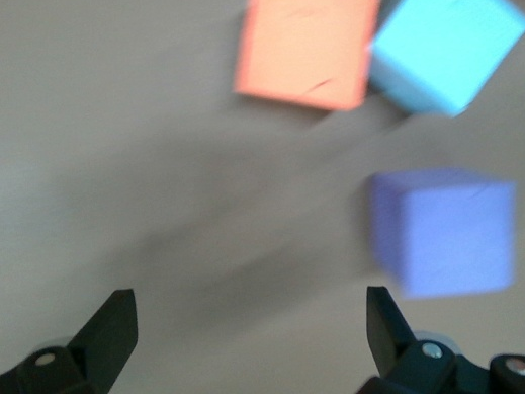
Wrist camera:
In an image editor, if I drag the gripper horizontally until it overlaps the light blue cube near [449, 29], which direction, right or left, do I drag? Right.
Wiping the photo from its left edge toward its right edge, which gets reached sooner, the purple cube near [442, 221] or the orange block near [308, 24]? The orange block.
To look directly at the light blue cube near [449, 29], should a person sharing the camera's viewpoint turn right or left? Right.
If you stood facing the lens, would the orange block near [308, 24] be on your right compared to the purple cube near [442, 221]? Yes.
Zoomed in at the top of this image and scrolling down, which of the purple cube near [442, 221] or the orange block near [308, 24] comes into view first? The orange block.
